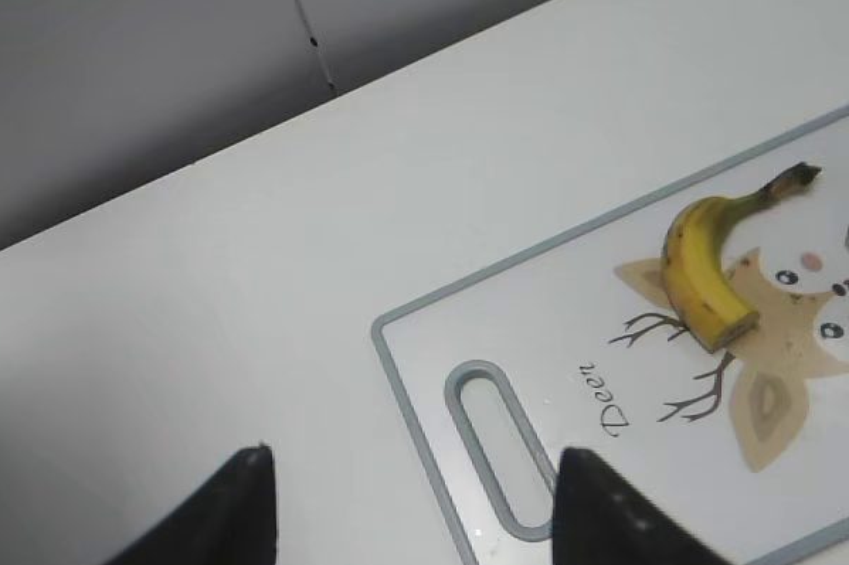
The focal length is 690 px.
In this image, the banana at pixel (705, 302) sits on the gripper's right.
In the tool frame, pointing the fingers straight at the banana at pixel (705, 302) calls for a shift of 16.5 cm right and 5.6 cm down.
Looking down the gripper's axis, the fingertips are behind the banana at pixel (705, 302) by 26.4 cm.
